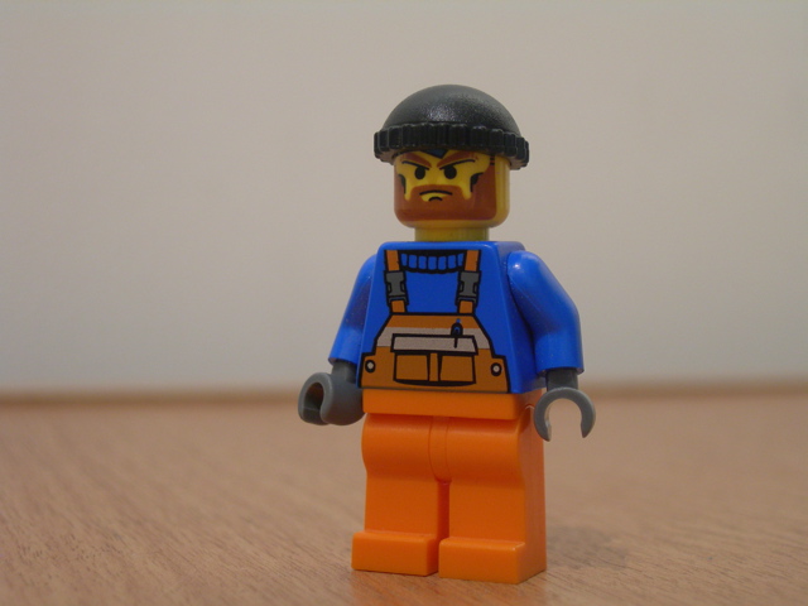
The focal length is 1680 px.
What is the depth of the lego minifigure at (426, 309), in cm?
14.7
